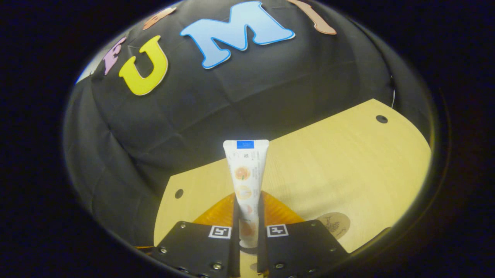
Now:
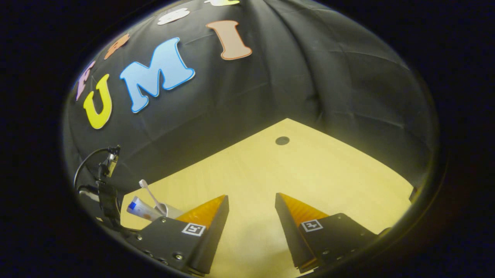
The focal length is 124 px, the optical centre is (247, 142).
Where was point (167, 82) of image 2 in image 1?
[259, 37]
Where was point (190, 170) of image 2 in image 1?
[287, 142]
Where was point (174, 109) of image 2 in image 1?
[270, 67]
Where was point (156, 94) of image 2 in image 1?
[243, 47]
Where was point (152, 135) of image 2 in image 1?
[233, 96]
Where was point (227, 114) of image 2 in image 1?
[325, 83]
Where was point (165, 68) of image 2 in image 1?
[253, 24]
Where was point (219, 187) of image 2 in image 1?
[340, 162]
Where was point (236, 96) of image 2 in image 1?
[333, 67]
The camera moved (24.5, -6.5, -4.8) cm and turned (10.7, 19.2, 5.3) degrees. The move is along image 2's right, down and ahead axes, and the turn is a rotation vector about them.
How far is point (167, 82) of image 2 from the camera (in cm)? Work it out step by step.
Match in image 1: (259, 37)
Lens distortion: too large to triangulate
Depth by eye ~ 39.2 cm
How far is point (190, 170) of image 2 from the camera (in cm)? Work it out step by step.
Match in image 1: (287, 142)
Lens distortion: too large to triangulate
Depth by eye ~ 48.5 cm
